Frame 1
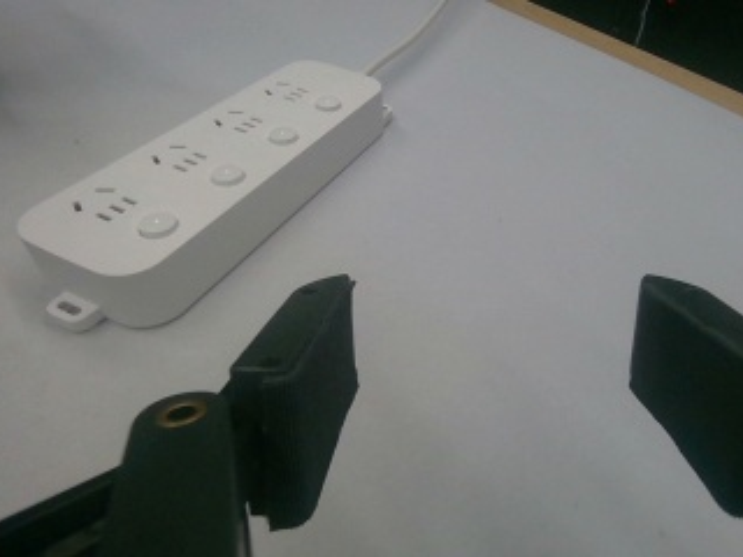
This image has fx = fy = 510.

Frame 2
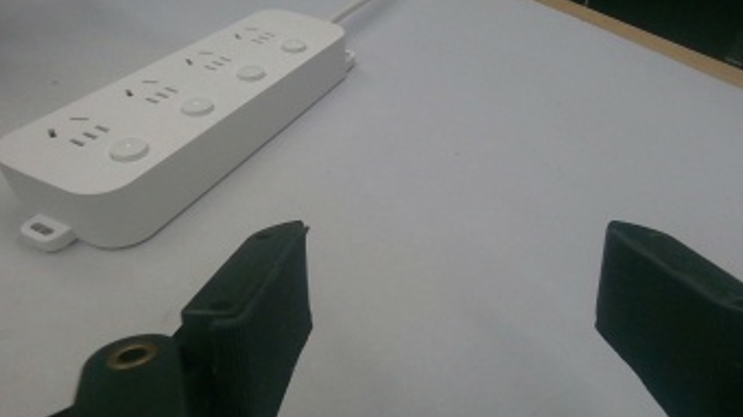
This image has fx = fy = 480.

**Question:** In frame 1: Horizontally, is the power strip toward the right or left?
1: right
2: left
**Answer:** 2: left

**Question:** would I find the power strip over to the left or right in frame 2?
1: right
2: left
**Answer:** 2: left

